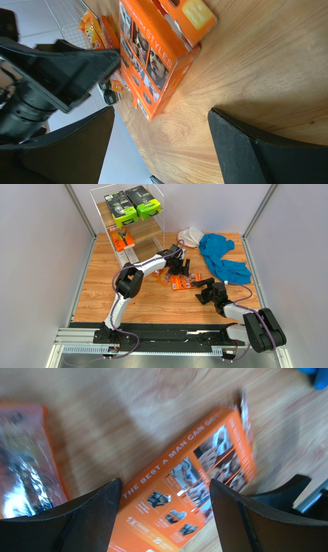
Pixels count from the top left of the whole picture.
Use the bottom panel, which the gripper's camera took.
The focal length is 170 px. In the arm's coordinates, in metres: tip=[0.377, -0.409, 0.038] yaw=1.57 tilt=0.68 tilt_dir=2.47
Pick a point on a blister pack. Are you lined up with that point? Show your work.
Blister pack: pixel (22, 471)
Going straight down, the gripper lands at: (165, 482)
Offset right in the picture ≈ -0.094 m
Offset up in the picture ≈ 0.031 m
Picture right, in the arm's axes = (cos(yaw), sin(yaw)) = (cos(1.57), sin(1.57)) = (0.001, 1.000)
Picture up, in the arm's axes = (-sin(yaw), cos(yaw)) = (-1.000, 0.001)
Move = offset right × picture right + offset up × picture up = -0.094 × (0.001, 1.000) + 0.031 × (-1.000, 0.001) = (-0.031, -0.094) m
New position = tip + move = (0.377, -0.409) + (-0.031, -0.094) = (0.346, -0.503) m
Length of the move = √((-0.031)² + (-0.094)²) = 0.099 m
Lined up (within 0.02 m)? 0.099 ≥ 0.02, so no
